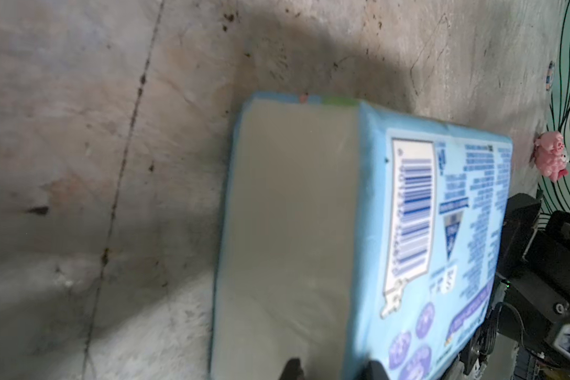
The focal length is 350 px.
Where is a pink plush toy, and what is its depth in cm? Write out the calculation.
Location: (550, 149)
Endpoints: (544, 133), (557, 180)
Size in the image = √((557 - 544)² + (180 - 133)²) = 49 px
Real size ≈ 7.2 cm
Depth = focal length × real size / size in the image = 350 × 7.2 / 49 = 51.4 cm
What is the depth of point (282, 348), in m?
0.098
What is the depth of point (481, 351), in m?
0.415
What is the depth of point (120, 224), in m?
0.094
